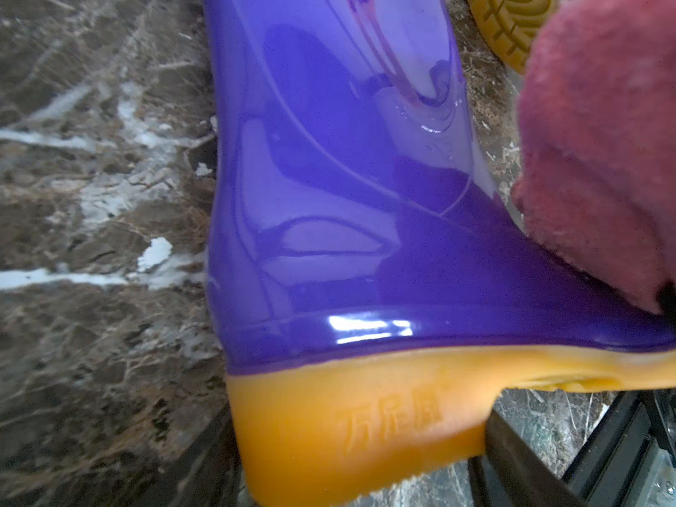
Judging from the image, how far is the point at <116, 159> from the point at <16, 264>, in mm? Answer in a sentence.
The distance of the point at <116, 159> from the point at <16, 264> is about 41 millimetres.
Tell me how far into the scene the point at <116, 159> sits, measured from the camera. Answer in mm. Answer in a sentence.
The scene depth at the point at <116, 159> is 105 millimetres.
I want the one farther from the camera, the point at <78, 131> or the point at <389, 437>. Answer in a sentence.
Of the pair the point at <78, 131> and the point at <389, 437>, the one farther out is the point at <78, 131>.
